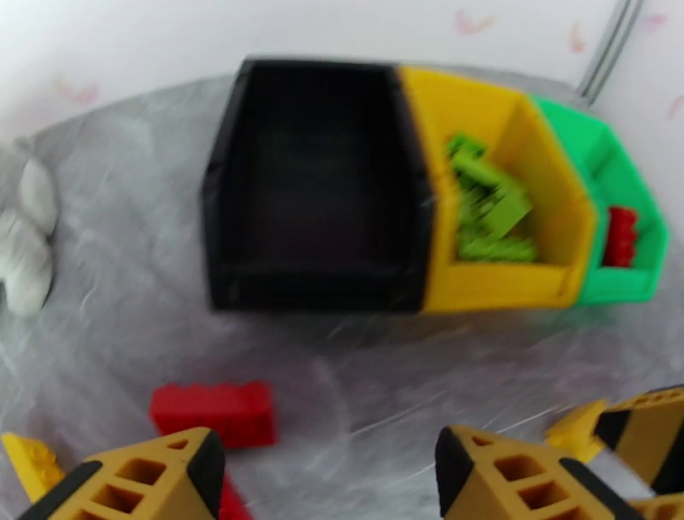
* **the yellow lego at column 571, row 434 lateral side relative to the gripper:** right
* **sideways and up-down end effector shift to the yellow container at column 450, row 105:** right by 0.096 m, up by 0.083 m
* **left-right and up-down from the tool axis to the black container at column 319, row 201:** left by 0.011 m, up by 0.007 m
* **the red lego at column 236, row 410 left/right from fingers:** left by 0.048 m
* **TCP approach distance the yellow container at column 450, row 105:** 0.235 m
* **in-hand camera vertical offset from the gripper axis to the yellow lego at column 571, row 434:** down by 0.083 m
